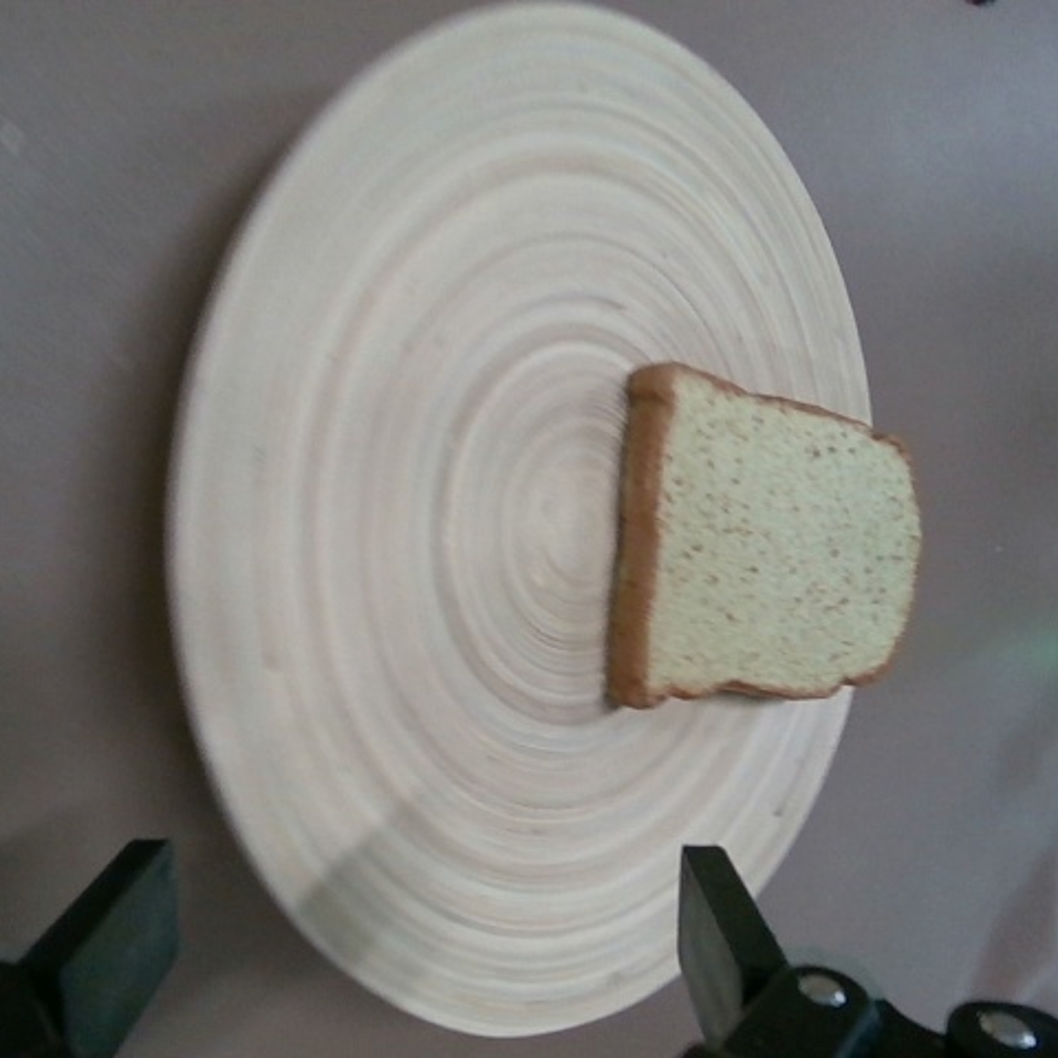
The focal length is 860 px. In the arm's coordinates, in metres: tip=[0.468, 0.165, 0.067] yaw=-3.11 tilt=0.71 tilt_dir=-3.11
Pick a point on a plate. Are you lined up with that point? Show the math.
Plate: at (538, 208)
Going straight down, the gripper lands at: (317, 797)
Error right in the image ≈ 0.088 m
Error up in the image ≈ 0.150 m
Image right, in the arm's axes = (cos(yaw), sin(yaw)) = (cos(-3.11), sin(-3.11)) = (-1.000, -0.032)
Image up, in the arm's axes = (-sin(yaw), cos(yaw)) = (0.032, -1.000)
Move = error right · image right + error up · image up = 0.088 · (-1.000, -0.032) + 0.150 · (0.032, -1.000) = (-0.083, -0.153) m
New position = tip + move = (0.468, 0.165) + (-0.083, -0.153) = (0.385, 0.012) m
Length of the move = √((-0.083)² + (-0.153)²) = 0.174 m
Lined up (within 0.02 m)? 0.174 ≥ 0.02, so no
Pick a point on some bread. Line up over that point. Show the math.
Bread: at (770, 512)
Going straight down, the gripper lands at: (317, 797)
Error right in the image ≈ 0.183 m
Error up in the image ≈ 0.056 m
Image right, in the arm's axes = (cos(yaw), sin(yaw)) = (cos(-3.11), sin(-3.11)) = (-1.000, -0.032)
Image up, in the arm's axes = (-sin(yaw), cos(yaw)) = (0.032, -1.000)
Move = error right · image right + error up · image up = 0.183 · (-1.000, -0.032) + 0.056 · (0.032, -1.000) = (-0.181, -0.062) m
New position = tip + move = (0.468, 0.165) + (-0.181, -0.062) = (0.287, 0.103) m
Length of the move = √((-0.181)² + (-0.062)²) = 0.191 m
Lined up already (within 0.02 m)? 0.191 ≥ 0.02, so no
